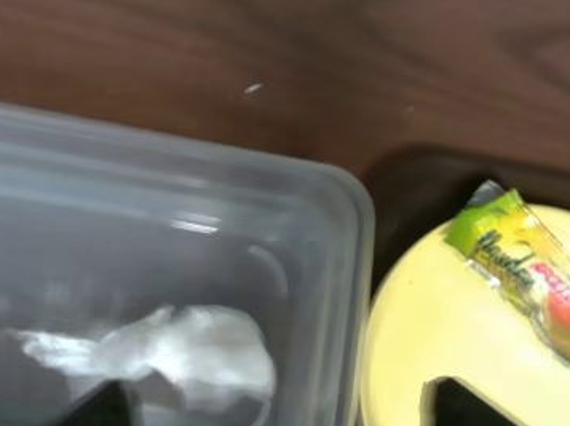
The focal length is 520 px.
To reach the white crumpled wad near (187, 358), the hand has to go left.
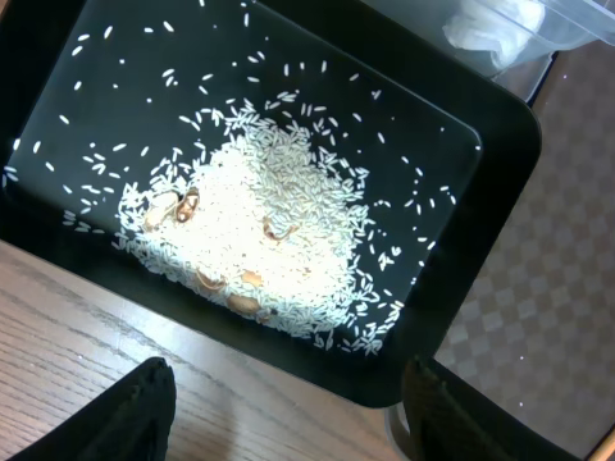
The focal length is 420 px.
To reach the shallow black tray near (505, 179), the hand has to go right.
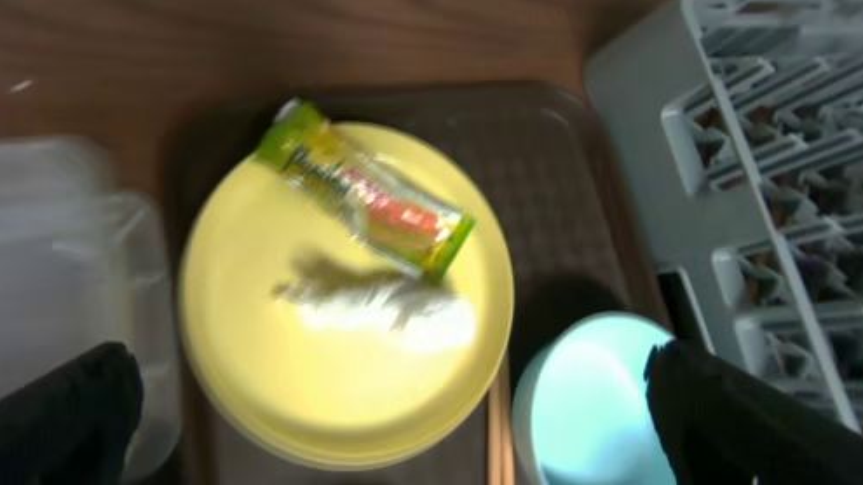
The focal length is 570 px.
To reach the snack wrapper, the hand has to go left.
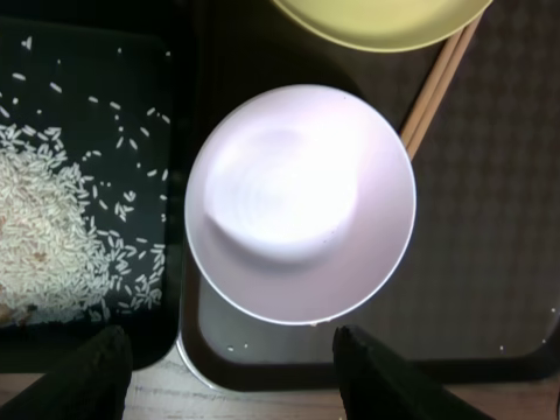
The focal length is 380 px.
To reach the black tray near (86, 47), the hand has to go left.
